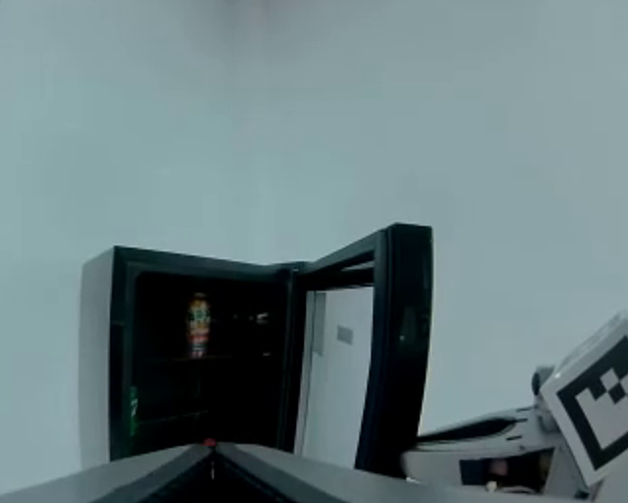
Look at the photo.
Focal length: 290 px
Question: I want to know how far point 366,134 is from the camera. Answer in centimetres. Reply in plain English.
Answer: Its depth is about 99.4 cm.

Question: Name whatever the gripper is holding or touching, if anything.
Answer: Nothing that can be seen

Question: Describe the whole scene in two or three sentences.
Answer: A small black fridge with a glass door stands open in front of plain, pale walls. A colourful can or bottle sits on a shelf inside, and something green is visible lower down on the left. At the lower right is a pale mechanical part with a black-and-white square marker, and dark grey parts cross the bottom edge.

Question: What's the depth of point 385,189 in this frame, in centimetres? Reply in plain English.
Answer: It's 95.0 cm away.

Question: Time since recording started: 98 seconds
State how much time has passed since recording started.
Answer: 98 seconds have passed since recording started.

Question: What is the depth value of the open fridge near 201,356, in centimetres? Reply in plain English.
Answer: Close to 58.6 cm.

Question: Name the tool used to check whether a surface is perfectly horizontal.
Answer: A spirit level

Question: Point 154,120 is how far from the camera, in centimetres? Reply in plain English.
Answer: Approximately 77.4 cm.

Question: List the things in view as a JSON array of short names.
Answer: ["open black fridge", "glass fridge door", "colourful can or bottle", "green item", "black-and-white square marker", "pale mechanical part", "dark grey parts at the bottom edge", "pale wall"]

